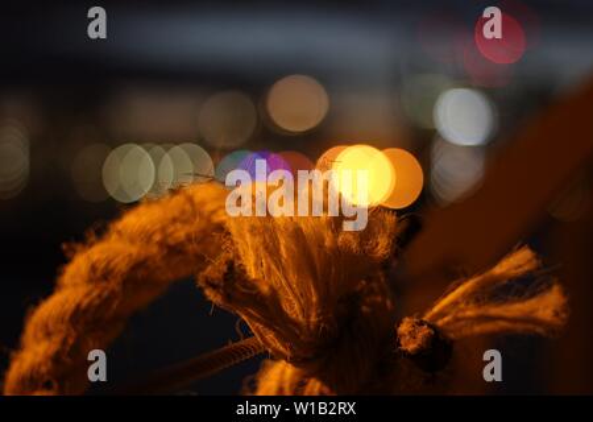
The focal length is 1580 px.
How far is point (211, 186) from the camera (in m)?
0.712
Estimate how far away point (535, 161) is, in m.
0.835
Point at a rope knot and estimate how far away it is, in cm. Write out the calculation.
Pixel: (423, 344)
Edge pixels: (399, 323), (446, 364)
Size in pixels = sqrt((446 - 399)^2 + (364 - 323)^2) = 62 px
Physical size: about 2.5 cm
Distance from the camera = focal length * physical size / size in pixels = 1580 * 2.5 / 62 = 63.7 cm
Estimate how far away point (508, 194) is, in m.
0.853
